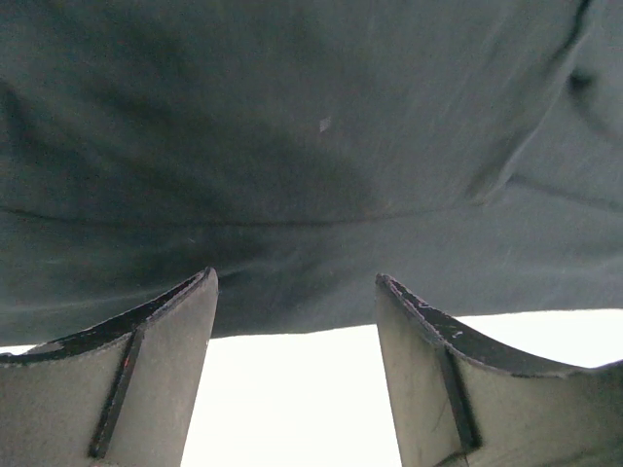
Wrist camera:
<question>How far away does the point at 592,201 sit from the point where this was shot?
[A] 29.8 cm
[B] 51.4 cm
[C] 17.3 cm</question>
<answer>[A]</answer>
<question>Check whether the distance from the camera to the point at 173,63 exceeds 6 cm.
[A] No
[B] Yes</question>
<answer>[B]</answer>
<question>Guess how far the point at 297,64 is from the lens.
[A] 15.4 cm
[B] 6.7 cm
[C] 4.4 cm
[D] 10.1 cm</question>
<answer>[A]</answer>
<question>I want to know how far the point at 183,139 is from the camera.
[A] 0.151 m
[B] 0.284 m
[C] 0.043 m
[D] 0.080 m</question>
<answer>[A]</answer>
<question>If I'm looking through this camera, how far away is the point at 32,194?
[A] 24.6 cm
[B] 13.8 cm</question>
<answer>[B]</answer>
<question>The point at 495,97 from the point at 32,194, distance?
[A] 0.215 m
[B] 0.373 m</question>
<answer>[A]</answer>
